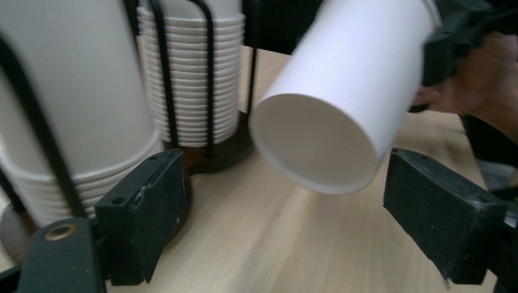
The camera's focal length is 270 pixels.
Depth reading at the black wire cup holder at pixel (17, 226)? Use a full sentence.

Along the camera's viewing axis, the black wire cup holder at pixel (17, 226) is 14.7 centimetres out.

